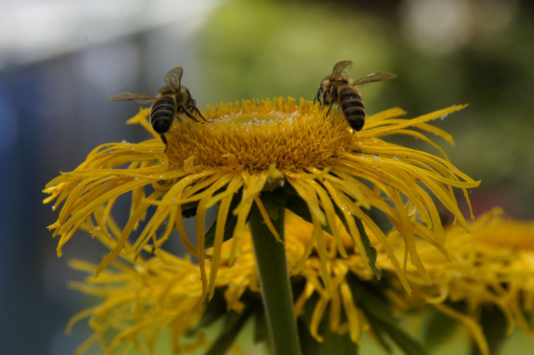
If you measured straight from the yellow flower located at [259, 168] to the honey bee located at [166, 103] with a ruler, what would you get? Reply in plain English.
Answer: From the yellow flower located at [259, 168] to the honey bee located at [166, 103] it is 0.03m.
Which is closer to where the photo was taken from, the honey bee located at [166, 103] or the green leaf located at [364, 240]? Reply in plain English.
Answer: From the camera's viewpoint, the closer of the honey bee located at [166, 103] and the green leaf located at [364, 240] is the green leaf.
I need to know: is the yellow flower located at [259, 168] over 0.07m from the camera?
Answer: yes
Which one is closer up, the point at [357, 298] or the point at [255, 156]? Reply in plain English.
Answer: Of the point at [357, 298] and the point at [255, 156], nearest the camera position is the point at [255, 156].
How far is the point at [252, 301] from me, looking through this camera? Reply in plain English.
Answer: The depth at the point at [252, 301] is 0.15m.
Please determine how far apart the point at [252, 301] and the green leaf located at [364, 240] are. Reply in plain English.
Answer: Going straight from the point at [252, 301] to the green leaf located at [364, 240] covers 0.05m.
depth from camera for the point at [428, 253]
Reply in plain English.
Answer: Relative to the camera, the point at [428, 253] sits at a depth of 0.16m.
